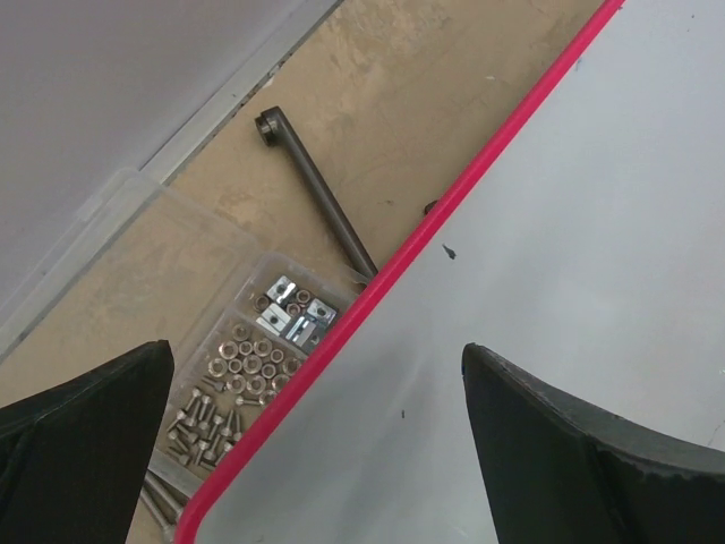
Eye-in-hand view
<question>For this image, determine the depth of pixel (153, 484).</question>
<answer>approximately 11.8 in</answer>
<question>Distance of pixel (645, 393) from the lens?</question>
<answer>approximately 10.0 in</answer>
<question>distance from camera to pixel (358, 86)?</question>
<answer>approximately 15.9 in</answer>
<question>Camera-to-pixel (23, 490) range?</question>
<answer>approximately 3.0 in</answer>
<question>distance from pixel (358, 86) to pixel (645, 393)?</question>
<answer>approximately 11.9 in</answer>
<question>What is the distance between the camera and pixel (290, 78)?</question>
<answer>approximately 15.7 in</answer>
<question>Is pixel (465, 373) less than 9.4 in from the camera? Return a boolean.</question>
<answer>true</answer>
